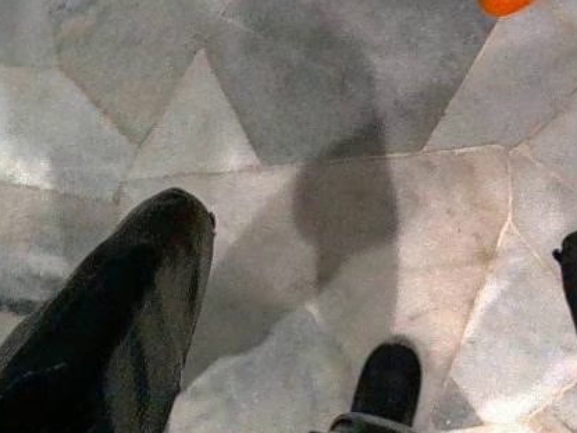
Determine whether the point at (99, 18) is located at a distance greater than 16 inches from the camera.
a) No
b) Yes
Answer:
b
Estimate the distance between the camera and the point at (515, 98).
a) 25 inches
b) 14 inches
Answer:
a
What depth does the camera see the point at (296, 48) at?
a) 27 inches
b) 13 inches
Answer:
a
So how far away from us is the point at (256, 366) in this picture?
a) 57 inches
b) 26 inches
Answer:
b
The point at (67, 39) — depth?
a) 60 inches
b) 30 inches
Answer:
b
